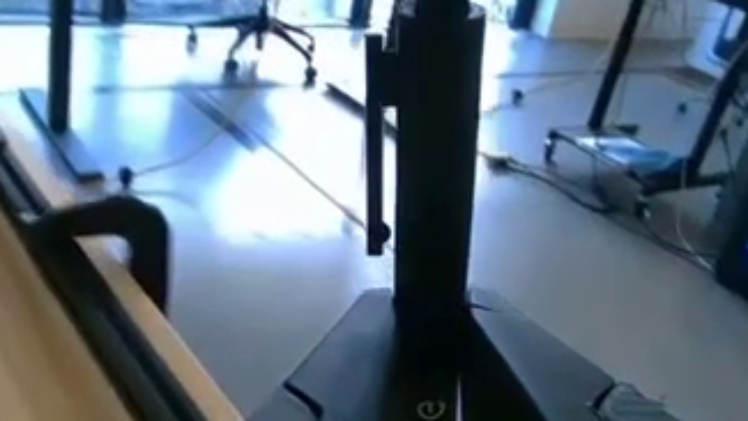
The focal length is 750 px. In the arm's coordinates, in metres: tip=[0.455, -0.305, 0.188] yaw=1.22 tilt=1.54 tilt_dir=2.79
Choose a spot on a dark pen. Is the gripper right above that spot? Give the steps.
Dark pen: at (433, 125)
Going straight down, the gripper lands at: (432, 322)
Offset right in the picture ≈ -0.007 m
Offset up in the picture ≈ -0.006 m (as if seen from straight overhead; perspective puts the point's pixel above the landing spot)
Picture right, in the arm's axes = (cos(yaw), sin(yaw)) = (cos(1.22), sin(1.22)) = (0.344, 0.939)
Picture up, in the arm's axes = (-sin(yaw), cos(yaw)) = (-0.939, 0.344)
Move = offset right × picture right + offset up × picture up = -0.007 × (0.344, 0.939) + (-0.006) × (-0.939, 0.344) = (0.003, -0.009) m
Goal = tip + move = (0.455, -0.305) + (0.003, -0.009) = (0.458, -0.314) m
Distance to move = √(0.003² + (-0.009)²) = 0.009 m
Lined up (within 0.02 m)? 0.009 < 0.02, so yes
